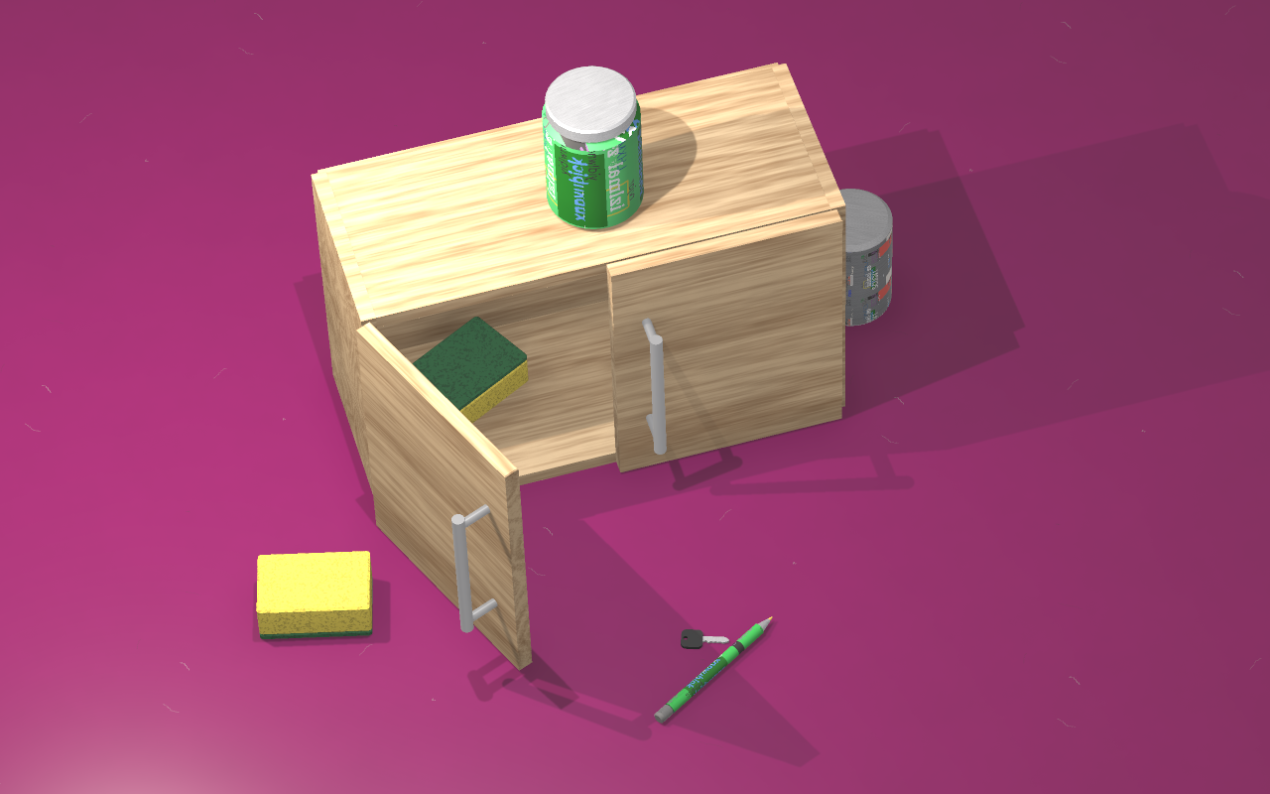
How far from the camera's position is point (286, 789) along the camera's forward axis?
15.225 feet

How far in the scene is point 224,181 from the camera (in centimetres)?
507.3

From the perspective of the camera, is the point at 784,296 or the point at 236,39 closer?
the point at 784,296

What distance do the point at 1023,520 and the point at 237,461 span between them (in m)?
0.693

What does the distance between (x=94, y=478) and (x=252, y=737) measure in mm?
321

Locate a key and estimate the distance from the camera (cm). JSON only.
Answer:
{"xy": [698, 639], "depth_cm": 472.4}

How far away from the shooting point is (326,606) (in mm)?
4710

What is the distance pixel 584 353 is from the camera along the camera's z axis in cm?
491.5

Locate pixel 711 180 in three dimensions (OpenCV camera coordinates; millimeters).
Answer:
(65, -185, 4699)

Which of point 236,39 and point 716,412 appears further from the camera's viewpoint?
point 236,39

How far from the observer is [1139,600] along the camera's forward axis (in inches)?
186.65

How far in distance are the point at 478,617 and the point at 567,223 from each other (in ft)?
1.120

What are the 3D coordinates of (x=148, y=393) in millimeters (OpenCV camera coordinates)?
(-434, -3, 4917)

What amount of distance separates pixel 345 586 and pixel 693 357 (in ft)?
1.171

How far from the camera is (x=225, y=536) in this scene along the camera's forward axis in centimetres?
481.2

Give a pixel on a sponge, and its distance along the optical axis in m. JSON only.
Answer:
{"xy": [315, 595], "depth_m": 4.719}

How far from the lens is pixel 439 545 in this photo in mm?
4710

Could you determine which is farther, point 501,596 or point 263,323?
point 263,323

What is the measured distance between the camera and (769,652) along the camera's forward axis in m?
4.717
